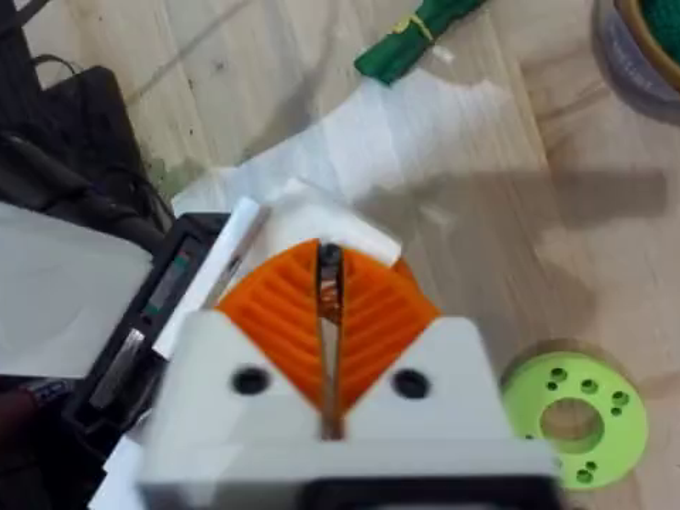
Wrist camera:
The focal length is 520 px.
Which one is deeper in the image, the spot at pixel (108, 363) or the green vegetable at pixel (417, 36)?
green vegetable at pixel (417, 36)
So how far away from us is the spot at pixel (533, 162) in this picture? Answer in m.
0.349
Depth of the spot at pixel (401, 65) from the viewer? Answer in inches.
13.8
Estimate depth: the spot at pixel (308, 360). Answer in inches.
4.8
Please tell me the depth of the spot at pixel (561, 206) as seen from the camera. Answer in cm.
34.8
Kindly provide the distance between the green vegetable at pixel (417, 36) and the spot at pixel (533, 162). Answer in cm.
11.3
